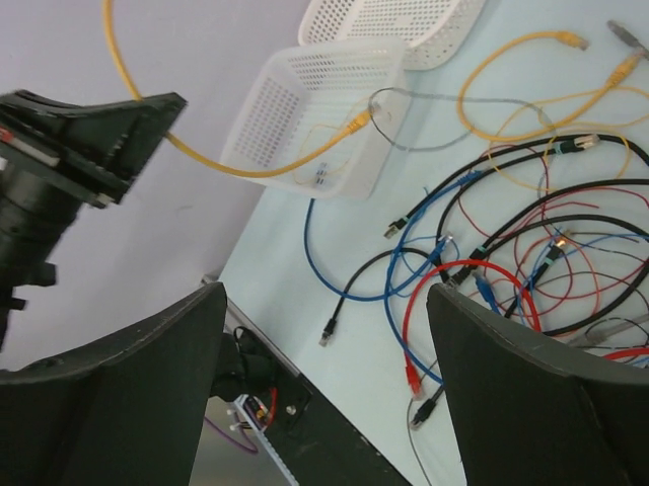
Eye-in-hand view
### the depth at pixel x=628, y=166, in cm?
Somewhere near 42.0 cm.

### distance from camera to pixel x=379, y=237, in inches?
That's 23.8 in.

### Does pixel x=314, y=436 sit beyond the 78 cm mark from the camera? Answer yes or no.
no

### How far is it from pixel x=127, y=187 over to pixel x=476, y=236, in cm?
Estimated: 40.0 cm.

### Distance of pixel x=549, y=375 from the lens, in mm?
Estimated at 67 mm.

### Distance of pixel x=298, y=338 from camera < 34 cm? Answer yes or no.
no

